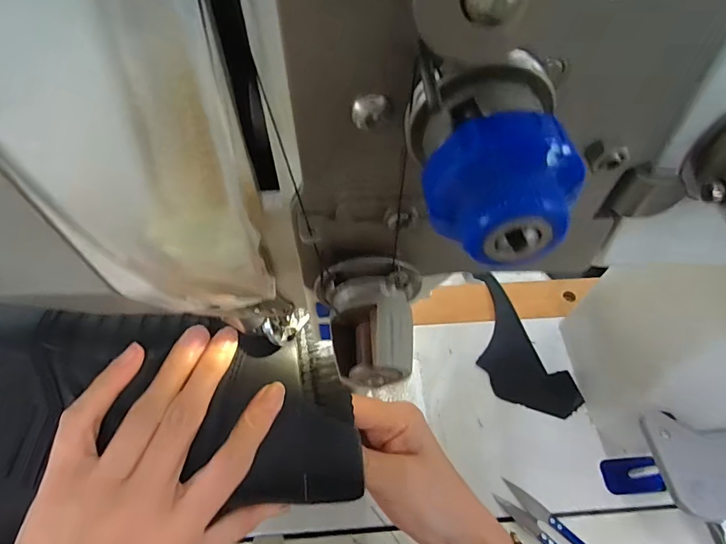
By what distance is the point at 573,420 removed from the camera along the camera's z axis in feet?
1.340

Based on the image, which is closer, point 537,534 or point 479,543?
point 479,543

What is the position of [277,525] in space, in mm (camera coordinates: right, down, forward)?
(-72, 213, 366)

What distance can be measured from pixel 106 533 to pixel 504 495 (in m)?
0.309

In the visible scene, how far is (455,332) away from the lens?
1.482 ft

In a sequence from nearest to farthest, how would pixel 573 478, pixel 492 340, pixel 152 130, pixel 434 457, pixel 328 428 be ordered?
1. pixel 152 130
2. pixel 328 428
3. pixel 434 457
4. pixel 573 478
5. pixel 492 340

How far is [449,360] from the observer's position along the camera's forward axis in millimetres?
438

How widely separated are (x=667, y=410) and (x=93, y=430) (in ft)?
1.203

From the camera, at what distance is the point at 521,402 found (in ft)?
1.376

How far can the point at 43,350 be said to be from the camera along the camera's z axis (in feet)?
0.668

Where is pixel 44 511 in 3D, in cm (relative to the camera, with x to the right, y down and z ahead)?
(-13.4, 10.2, 18.4)

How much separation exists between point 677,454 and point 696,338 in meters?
0.086

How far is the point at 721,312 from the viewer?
10.24 inches

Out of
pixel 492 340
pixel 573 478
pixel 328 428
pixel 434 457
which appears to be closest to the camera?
pixel 328 428

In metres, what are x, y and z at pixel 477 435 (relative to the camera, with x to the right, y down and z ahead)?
(0.105, 0.150, 0.400)

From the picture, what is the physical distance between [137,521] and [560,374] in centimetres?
38.4

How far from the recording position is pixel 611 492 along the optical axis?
37.7 cm

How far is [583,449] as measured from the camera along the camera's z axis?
1.307 feet

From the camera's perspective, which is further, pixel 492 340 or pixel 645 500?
pixel 492 340

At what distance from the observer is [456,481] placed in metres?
0.258

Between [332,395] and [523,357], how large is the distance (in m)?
0.275

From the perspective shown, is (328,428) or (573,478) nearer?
(328,428)

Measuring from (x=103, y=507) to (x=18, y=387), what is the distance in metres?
0.070
